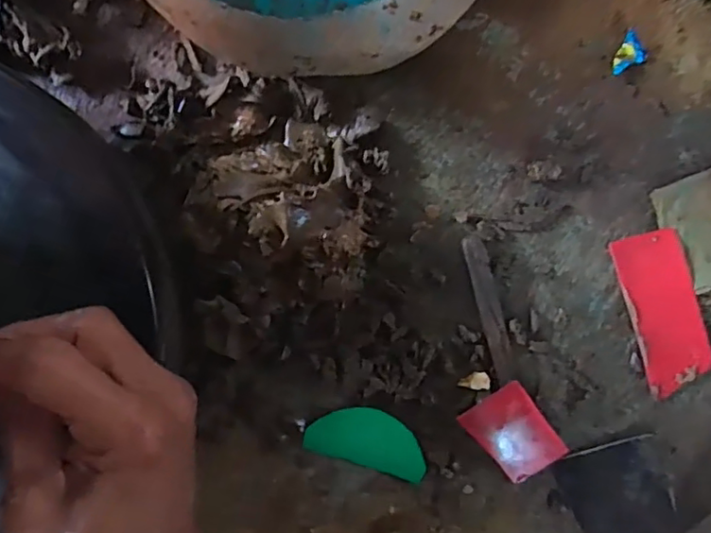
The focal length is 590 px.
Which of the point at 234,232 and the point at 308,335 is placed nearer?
the point at 234,232

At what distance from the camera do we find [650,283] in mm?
404

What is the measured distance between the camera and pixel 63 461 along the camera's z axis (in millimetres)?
244

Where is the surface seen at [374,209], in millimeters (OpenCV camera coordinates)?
(13, -39, 401)

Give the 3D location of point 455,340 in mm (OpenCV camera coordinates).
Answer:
(69, 51, 406)

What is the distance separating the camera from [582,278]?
1.346 feet

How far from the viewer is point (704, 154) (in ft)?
1.340

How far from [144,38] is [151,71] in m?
0.022

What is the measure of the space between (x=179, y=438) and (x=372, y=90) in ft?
0.860

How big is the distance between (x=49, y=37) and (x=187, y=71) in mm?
88

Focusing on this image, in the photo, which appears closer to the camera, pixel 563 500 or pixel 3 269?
pixel 3 269

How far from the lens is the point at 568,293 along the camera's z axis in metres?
0.411

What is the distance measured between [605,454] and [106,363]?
333 millimetres

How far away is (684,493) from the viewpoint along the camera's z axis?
16.24 inches

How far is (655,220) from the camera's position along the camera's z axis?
408 mm

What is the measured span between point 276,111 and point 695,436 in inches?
14.50

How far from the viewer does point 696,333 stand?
1.326ft

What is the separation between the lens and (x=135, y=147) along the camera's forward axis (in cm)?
39.3

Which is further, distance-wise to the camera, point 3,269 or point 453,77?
point 453,77

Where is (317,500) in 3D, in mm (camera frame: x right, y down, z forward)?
(-26, 162, 409)

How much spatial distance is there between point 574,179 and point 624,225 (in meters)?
0.048
